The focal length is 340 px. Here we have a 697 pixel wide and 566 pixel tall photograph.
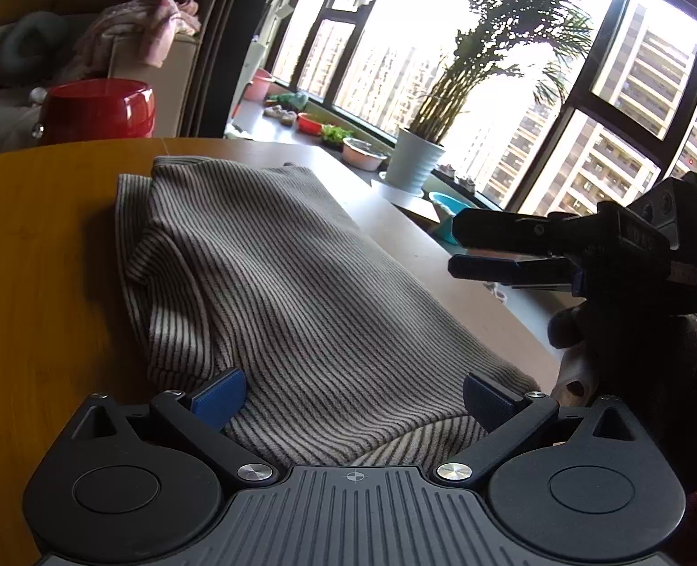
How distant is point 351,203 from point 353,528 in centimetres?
38.1

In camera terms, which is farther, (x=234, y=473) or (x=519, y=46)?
(x=519, y=46)

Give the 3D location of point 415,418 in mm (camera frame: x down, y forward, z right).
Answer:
(65, 152, 32)

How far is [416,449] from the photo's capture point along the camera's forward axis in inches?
5.22

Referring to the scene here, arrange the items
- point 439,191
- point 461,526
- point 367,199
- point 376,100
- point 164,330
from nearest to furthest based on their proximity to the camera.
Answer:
point 461,526 < point 164,330 < point 367,199 < point 439,191 < point 376,100

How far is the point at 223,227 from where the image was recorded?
0.212 m

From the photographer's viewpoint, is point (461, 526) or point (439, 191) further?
point (439, 191)

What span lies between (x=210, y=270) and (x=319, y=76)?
3.472 meters

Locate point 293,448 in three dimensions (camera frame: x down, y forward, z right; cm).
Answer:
(6.9, 12.8, -2.3)

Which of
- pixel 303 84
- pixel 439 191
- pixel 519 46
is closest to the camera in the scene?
pixel 519 46

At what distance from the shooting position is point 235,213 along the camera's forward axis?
227 millimetres

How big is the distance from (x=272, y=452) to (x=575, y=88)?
7.181 ft

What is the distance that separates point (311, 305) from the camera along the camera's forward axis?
0.624 ft

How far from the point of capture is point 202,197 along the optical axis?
0.224m

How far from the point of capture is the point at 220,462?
0.063 m

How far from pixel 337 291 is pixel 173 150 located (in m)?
0.303

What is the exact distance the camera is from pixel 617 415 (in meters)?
0.065

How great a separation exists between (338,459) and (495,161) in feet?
7.162

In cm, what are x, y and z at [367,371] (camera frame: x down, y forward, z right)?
(4.5, 17.0, 1.0)

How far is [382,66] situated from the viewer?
7.846ft

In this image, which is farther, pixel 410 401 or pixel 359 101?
pixel 359 101

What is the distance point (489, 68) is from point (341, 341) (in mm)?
2086

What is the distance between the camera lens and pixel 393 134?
2.486 metres
